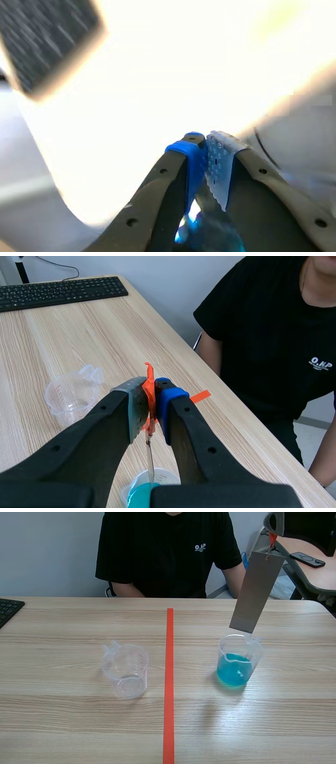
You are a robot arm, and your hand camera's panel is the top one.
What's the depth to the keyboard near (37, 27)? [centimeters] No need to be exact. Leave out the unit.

29

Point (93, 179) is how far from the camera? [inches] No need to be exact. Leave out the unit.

10

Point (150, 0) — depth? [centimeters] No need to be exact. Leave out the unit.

21

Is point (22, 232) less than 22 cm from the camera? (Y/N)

N

